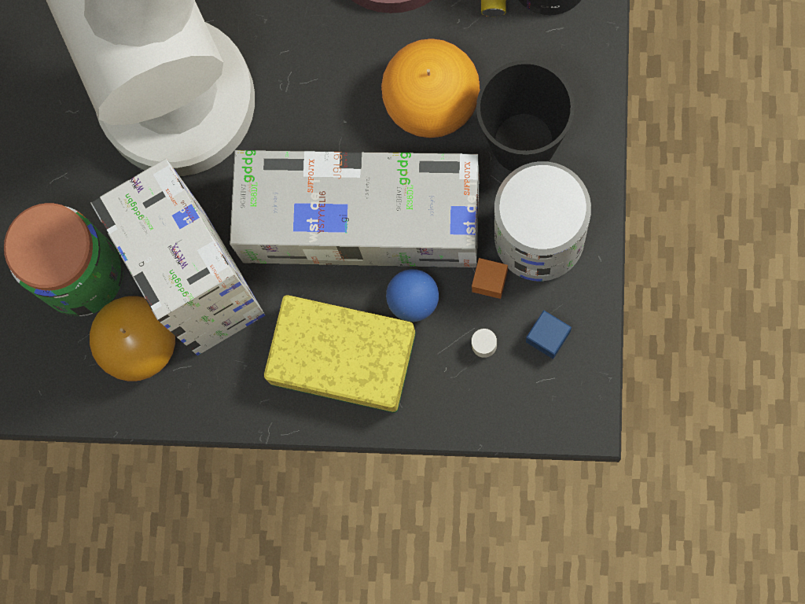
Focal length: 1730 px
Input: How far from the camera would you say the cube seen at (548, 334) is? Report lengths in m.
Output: 1.39 metres
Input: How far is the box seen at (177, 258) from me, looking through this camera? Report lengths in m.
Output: 1.26 metres
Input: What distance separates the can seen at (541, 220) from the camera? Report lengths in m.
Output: 1.32 metres
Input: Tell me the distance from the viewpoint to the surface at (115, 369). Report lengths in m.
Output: 1.38 metres
